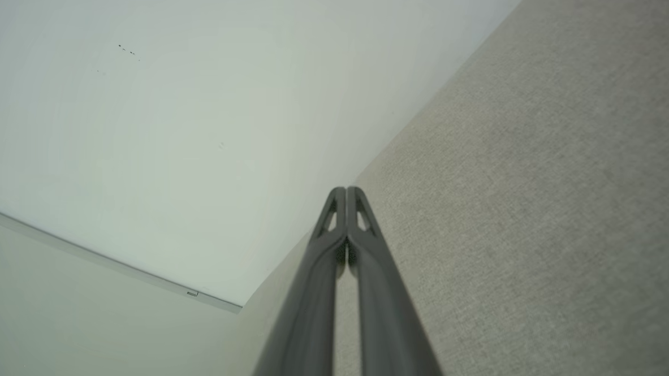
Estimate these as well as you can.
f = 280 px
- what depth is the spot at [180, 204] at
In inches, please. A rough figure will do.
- 31 inches or so.
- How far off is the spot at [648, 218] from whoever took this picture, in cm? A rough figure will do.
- 13 centimeters from the camera.
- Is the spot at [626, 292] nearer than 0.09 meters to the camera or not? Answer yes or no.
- no
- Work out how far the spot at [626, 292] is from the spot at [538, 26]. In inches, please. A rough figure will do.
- Best guess: 11 inches.
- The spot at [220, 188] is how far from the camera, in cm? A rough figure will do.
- It's about 75 centimeters away.
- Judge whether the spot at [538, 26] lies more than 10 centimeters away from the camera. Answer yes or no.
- yes
